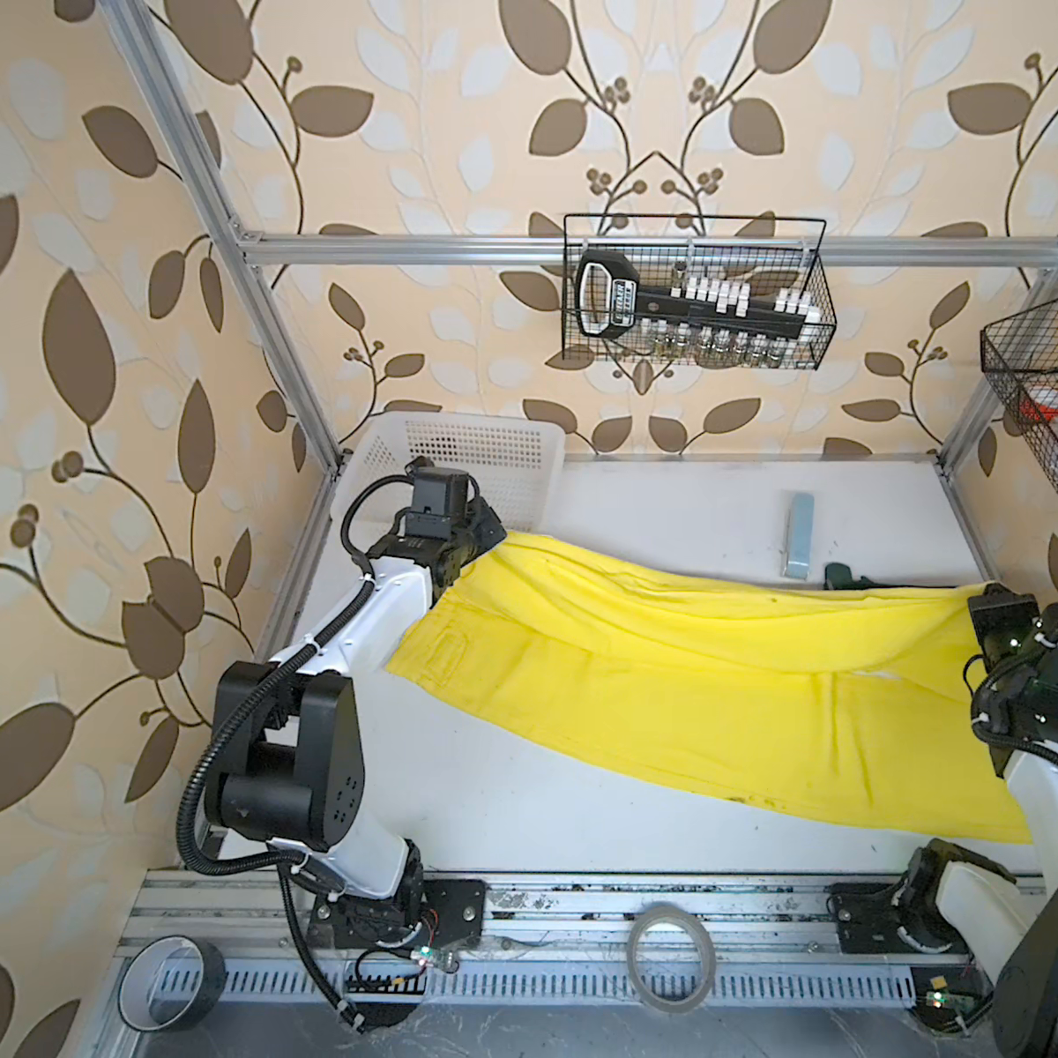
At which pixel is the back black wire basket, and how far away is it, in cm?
(645, 291), 85.1 cm
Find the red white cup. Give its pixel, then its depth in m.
(1041, 404), 0.825 m
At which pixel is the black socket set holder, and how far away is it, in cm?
(611, 297), 86.4 cm
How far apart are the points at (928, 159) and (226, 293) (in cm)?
99.3
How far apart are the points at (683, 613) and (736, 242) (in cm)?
52.9
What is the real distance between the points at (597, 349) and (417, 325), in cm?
29.7
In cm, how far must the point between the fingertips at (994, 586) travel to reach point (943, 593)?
5.9
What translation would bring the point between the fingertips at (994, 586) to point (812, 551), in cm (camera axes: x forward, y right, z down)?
24.4, -15.2, -3.4
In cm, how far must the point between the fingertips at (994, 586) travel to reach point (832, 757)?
30.5
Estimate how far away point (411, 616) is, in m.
0.629
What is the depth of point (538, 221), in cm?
92.1
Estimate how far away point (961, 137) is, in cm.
83.3
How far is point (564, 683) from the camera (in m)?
0.942
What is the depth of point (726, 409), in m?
1.176
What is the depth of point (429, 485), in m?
0.698
